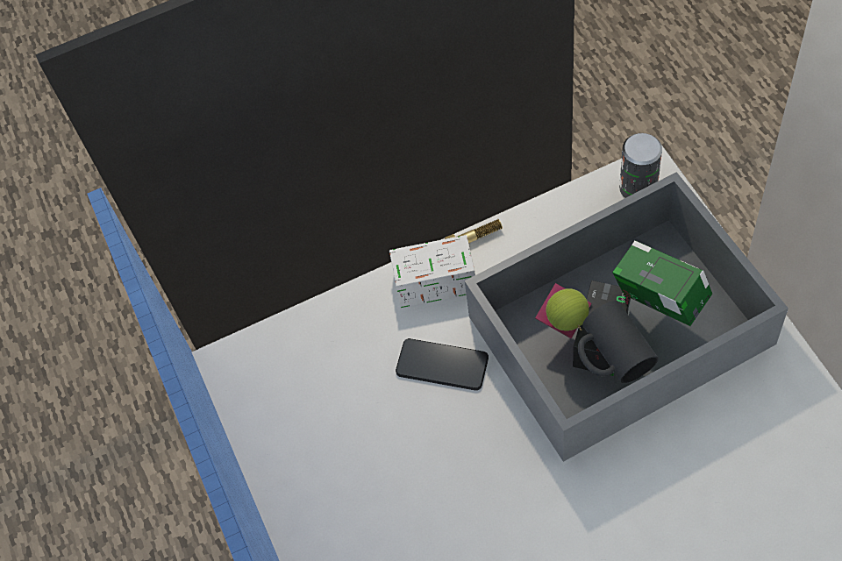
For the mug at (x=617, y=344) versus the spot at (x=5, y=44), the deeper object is the spot at (x=5, y=44).
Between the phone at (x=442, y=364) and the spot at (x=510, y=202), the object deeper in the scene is the spot at (x=510, y=202).
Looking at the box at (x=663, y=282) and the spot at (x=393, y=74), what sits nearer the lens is the box at (x=663, y=282).
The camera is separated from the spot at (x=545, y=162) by 2.75 meters.
